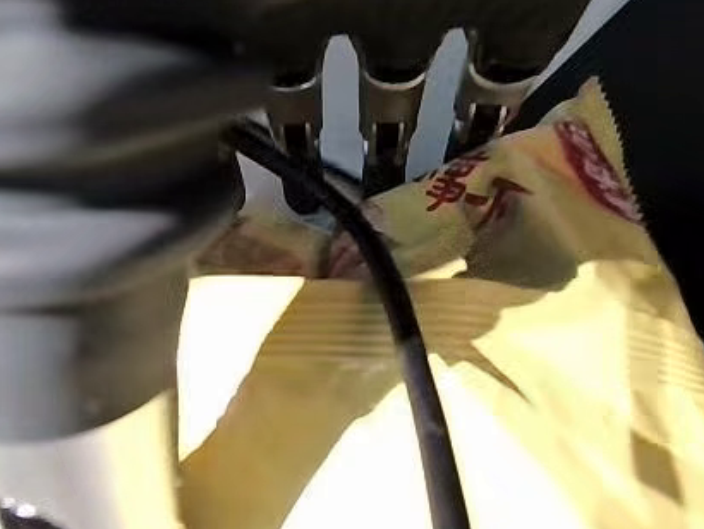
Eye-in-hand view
Please determine how far apart the spot at pixel (670, 492) and the spot at pixel (447, 363) are.
Options: 0.010m | 0.028m | 0.047m | 0.017m

0.047m

Please determine how far apart the spot at pixel (502, 198) and the spot at pixel (220, 69) are.
Options: 0.111m | 0.175m

0.111m

Please determine how far apart the spot at pixel (282, 4) and the spot at pixel (394, 109) are.
Options: 0.284m | 0.076m | 0.147m

0.076m

Could you figure out which of the spot at pixel (220, 69) and the spot at pixel (502, 198) is farther away?
Options: the spot at pixel (220, 69) | the spot at pixel (502, 198)

the spot at pixel (502, 198)

How far is the spot at pixel (394, 109) from where the picture was taken?
Options: 0.101m | 0.142m

0.142m

The spot at pixel (670, 492) closer than the spot at pixel (282, 4)?
Options: No | Yes

No

Does the spot at pixel (275, 7) lie farther from the camera than the spot at pixel (447, 363)?
Options: Yes | No

No

